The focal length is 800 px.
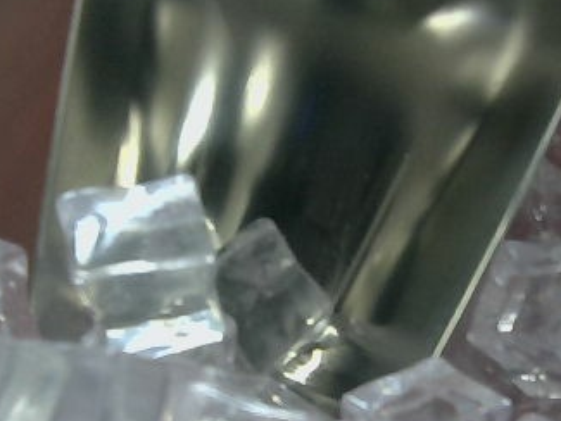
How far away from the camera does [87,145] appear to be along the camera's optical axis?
0.18 meters

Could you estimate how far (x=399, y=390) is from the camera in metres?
0.14

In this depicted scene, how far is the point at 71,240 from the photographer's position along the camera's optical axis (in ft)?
0.44

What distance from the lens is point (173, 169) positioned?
18.7cm

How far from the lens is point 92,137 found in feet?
0.59

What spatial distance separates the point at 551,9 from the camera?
0.595 feet

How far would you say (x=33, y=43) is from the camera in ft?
0.63

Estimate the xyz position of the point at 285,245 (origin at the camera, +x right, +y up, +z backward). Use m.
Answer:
(0.001, -0.008, -0.184)

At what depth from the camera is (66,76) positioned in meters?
0.18

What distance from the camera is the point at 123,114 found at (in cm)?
18.5

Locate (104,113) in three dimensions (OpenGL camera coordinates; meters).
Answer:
(-0.039, 0.022, -0.182)
